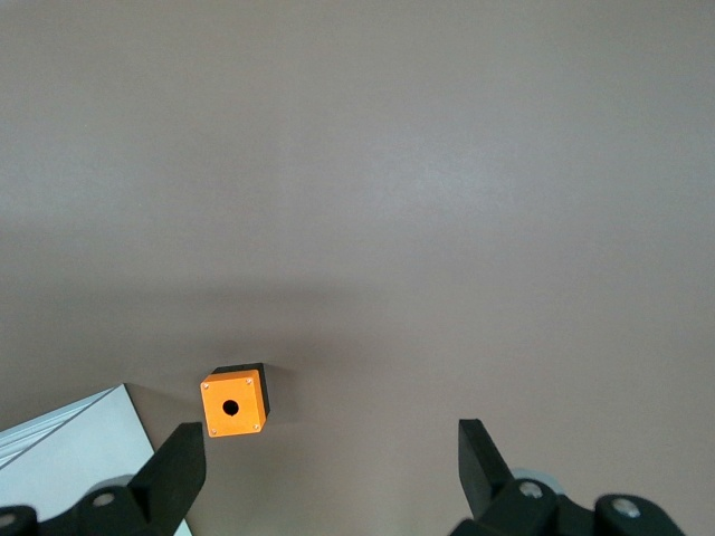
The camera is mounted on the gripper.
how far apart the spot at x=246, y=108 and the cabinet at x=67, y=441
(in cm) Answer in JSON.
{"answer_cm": 46.9}
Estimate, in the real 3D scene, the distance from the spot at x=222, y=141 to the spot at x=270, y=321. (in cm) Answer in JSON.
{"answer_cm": 26.2}
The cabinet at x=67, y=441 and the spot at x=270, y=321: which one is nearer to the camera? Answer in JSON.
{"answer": "cabinet at x=67, y=441"}
